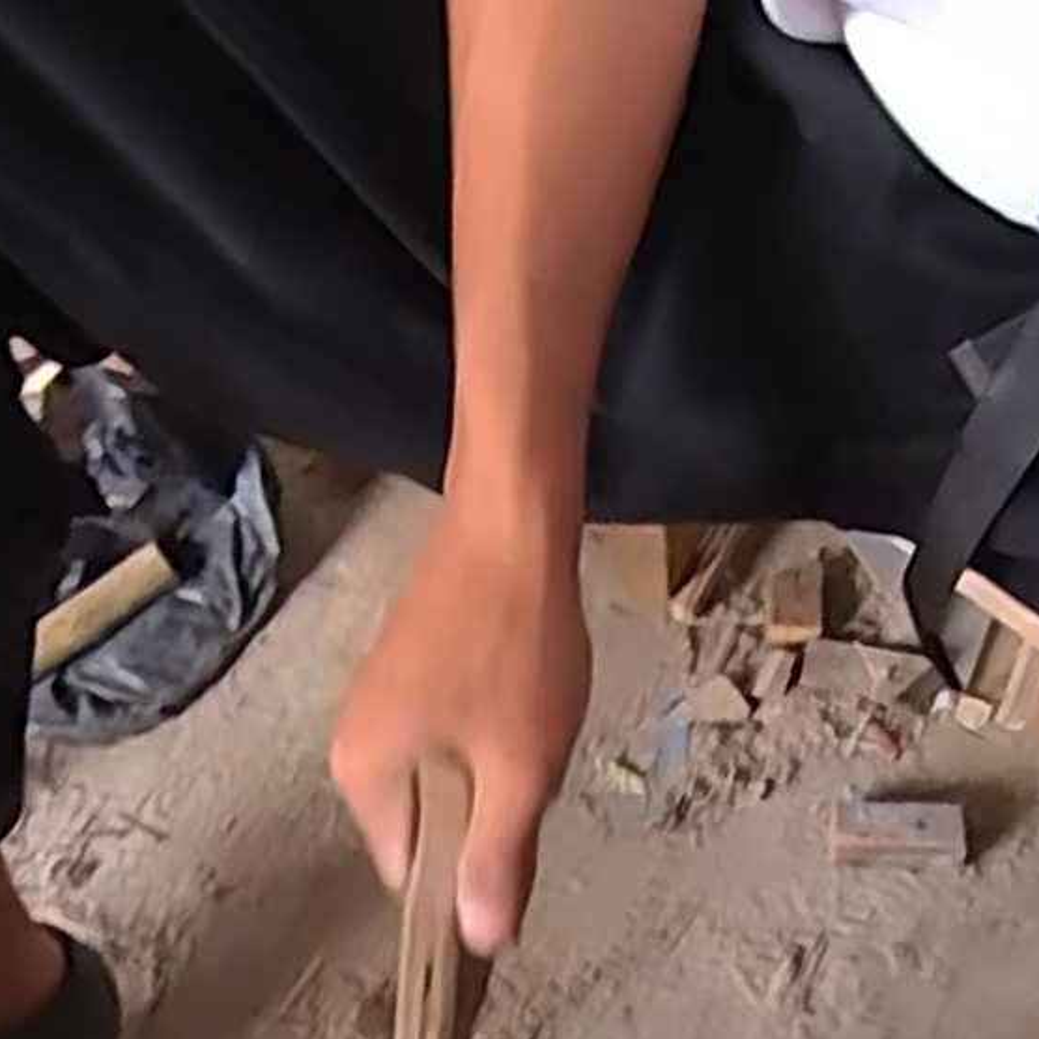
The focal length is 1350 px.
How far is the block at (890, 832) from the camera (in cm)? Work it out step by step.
Opposite edges: (829, 831), (966, 834)
True span ~ 7.4 cm
Span in the image = sqrt((966 - 829)**2 + (834 - 831)**2) = 137 px
Depth = focal length * true span / span in the image = 1350 * 7.4 / 137 = 72.9 cm
